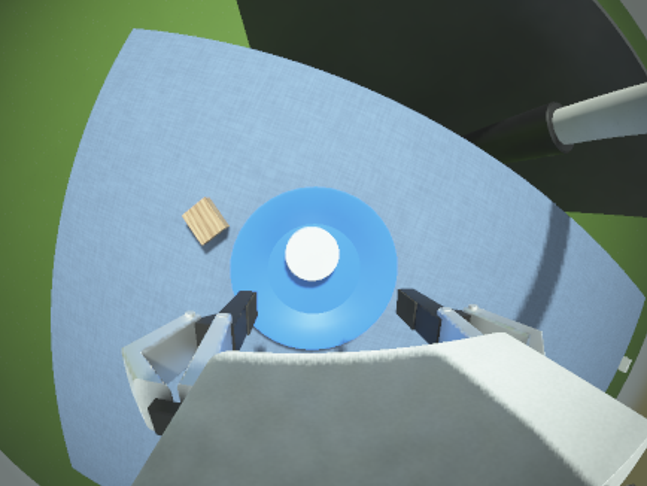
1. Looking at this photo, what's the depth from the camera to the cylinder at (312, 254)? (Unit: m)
0.297 m
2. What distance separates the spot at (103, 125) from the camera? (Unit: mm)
270 mm
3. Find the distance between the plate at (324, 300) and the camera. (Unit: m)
0.328 m
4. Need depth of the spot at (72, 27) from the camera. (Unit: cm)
75.1 cm
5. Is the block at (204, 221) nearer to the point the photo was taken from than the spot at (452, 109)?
Yes
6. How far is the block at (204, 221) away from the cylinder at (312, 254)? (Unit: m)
0.123 m
